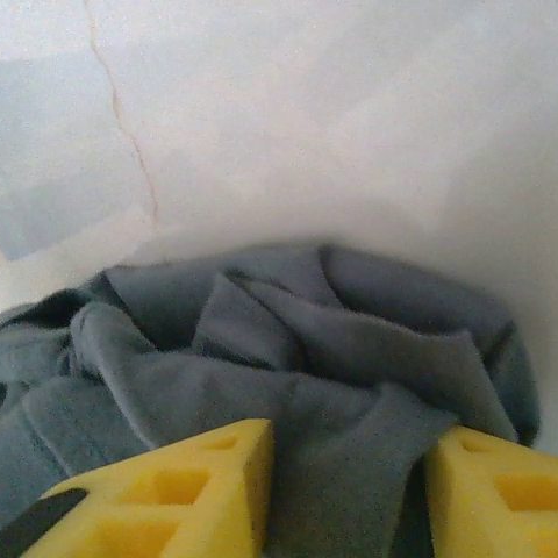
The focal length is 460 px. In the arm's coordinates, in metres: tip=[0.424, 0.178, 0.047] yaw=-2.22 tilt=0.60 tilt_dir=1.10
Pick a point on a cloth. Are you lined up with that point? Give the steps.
Cloth: at (364, 353)
Going straight down, the gripper lands at: (349, 442)
Offset right in the image ≈ -0.004 m
Offset up in the image ≈ 0.014 m
Image right, in the arm's axes = (cos(yaw), sin(yaw)) = (cos(-2.22), sin(-2.22)) = (-0.605, -0.797)
Image up, in the arm's axes = (-sin(yaw), cos(yaw)) = (0.797, -0.605)
Move = offset right · image right + offset up · image up = -0.004 · (-0.605, -0.797) + 0.014 · (0.797, -0.605) = (0.014, -0.005) m
Goal = tip + move = (0.424, 0.178) + (0.014, -0.005) = (0.438, 0.173) m
Distance to move = √(0.014² + (-0.005)²) = 0.015 m
Lined up (within 0.02 m)? 0.015 < 0.02, so yes
